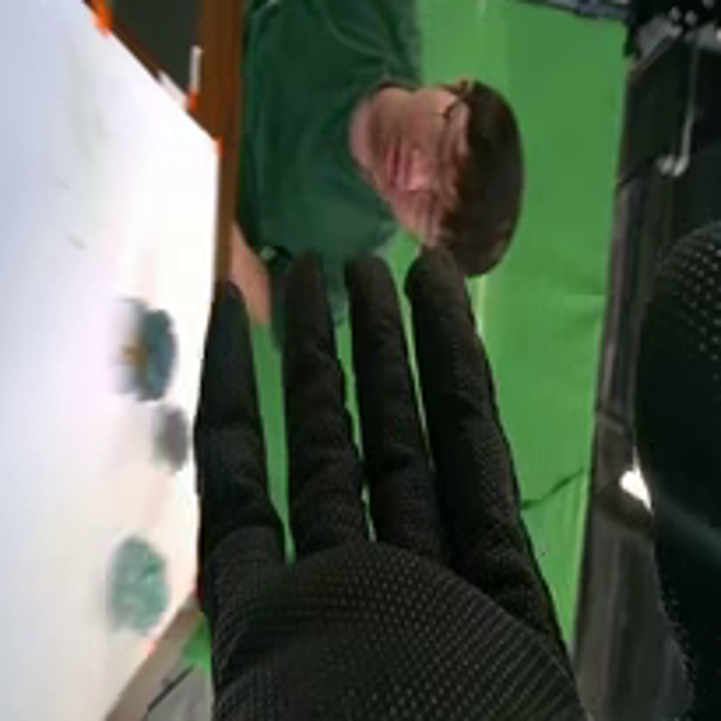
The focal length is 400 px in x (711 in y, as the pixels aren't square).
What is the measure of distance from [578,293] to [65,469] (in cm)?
172.1

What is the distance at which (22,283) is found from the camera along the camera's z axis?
0.750 feet

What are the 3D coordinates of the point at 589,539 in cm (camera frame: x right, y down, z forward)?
(178.7, 78.9, 301.9)

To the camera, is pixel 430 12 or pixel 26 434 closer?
pixel 26 434

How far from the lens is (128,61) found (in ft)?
0.996

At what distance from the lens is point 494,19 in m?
1.395

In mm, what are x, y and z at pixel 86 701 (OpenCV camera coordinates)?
(-205, 144, 305)

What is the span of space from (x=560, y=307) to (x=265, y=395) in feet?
3.884

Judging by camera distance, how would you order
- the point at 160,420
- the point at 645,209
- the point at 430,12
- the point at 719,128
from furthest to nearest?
the point at 645,209 → the point at 719,128 → the point at 430,12 → the point at 160,420

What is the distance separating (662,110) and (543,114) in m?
2.000

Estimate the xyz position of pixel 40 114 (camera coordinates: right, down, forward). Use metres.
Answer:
(-0.182, -0.079, 0.232)

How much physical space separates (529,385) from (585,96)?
670 millimetres

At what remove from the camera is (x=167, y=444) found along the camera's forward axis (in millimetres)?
384

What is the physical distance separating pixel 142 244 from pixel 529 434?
1529mm

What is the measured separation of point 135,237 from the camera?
0.327m

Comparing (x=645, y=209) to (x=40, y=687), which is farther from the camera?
(x=645, y=209)

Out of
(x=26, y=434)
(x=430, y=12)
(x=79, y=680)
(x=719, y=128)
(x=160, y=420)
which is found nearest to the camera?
(x=26, y=434)

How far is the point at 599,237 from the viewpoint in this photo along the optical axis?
5.134ft

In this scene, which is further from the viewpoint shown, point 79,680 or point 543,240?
point 543,240

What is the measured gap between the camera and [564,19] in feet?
4.785

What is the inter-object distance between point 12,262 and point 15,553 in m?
0.094

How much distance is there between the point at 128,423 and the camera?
13.15 inches

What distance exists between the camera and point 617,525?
2.892m
